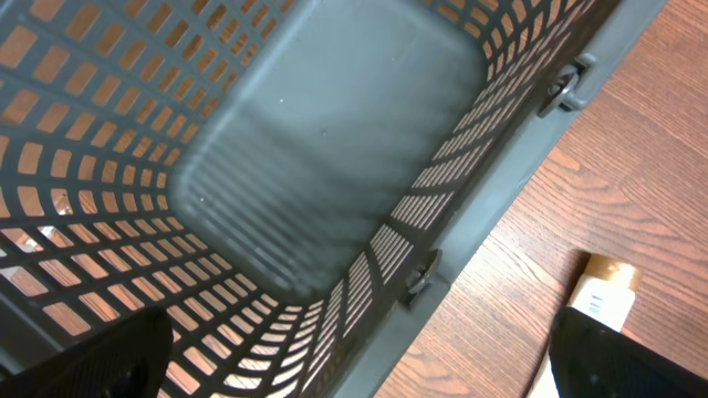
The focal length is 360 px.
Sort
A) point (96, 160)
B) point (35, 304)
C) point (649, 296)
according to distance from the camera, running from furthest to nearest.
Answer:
point (649, 296) > point (96, 160) > point (35, 304)

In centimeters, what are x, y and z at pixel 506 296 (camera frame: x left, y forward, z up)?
(-17.3, 41.3, -11.2)

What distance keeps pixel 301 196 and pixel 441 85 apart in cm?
20.3

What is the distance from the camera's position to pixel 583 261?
1.343 feet

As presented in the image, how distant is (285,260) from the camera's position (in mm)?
411

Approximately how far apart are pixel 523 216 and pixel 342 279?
22.2 cm

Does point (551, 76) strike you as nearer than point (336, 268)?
Yes

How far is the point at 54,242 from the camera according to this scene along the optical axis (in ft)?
0.86

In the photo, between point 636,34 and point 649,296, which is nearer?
point 636,34

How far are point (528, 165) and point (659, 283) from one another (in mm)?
390

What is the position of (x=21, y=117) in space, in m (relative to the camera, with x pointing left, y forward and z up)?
(0.223, 0.236, 0.055)

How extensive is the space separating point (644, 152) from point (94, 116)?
557 mm

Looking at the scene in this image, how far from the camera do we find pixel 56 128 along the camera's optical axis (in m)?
0.26

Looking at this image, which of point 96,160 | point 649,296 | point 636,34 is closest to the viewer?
point 636,34

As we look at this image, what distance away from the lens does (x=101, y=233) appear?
29.6 centimetres

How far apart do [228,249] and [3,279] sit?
218 millimetres

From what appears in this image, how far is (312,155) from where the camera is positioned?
412 millimetres

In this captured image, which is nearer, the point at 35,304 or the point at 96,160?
the point at 35,304

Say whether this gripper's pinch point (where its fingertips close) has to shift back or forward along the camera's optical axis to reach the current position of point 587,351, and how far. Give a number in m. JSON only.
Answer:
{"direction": "back", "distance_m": 0.026}

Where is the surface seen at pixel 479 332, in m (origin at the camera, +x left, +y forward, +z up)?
(-0.142, 0.412, -0.152)

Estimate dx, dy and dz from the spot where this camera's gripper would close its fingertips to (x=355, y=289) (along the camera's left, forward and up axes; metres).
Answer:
(0.000, 0.194, -0.038)

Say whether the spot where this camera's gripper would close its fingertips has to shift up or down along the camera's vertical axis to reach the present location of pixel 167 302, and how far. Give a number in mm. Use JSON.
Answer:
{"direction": "down", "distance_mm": 49}

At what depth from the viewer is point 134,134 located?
32.6cm

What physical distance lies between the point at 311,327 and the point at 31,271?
8.33 inches

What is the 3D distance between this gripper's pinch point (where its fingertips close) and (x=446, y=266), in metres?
0.06

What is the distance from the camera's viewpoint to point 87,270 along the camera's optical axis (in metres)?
0.27

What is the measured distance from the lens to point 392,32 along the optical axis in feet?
1.34
